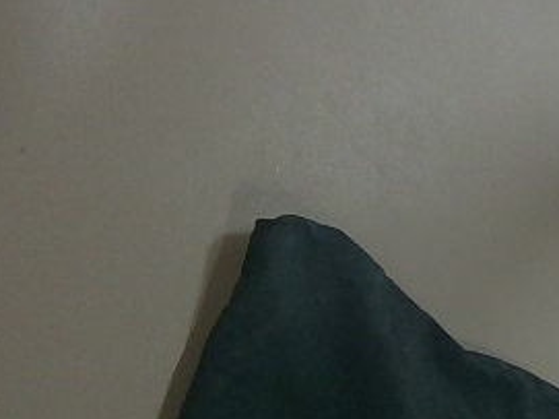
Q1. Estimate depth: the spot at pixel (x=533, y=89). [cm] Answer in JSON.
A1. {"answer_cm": 45.3}

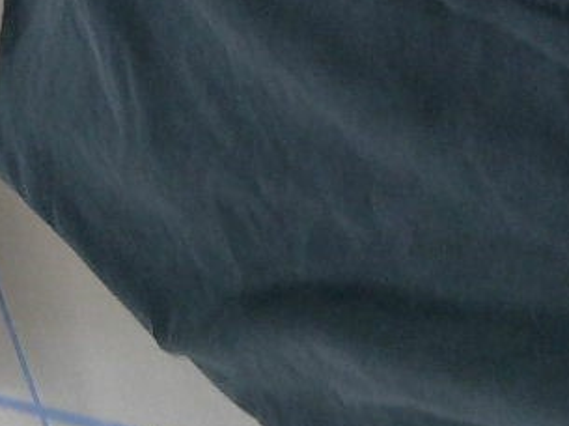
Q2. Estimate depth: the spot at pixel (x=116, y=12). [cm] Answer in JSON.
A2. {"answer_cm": 42.2}

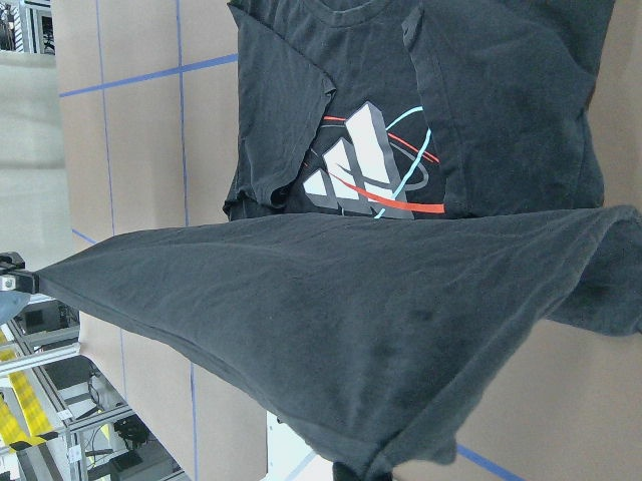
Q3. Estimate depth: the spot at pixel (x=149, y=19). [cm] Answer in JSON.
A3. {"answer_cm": 83.4}

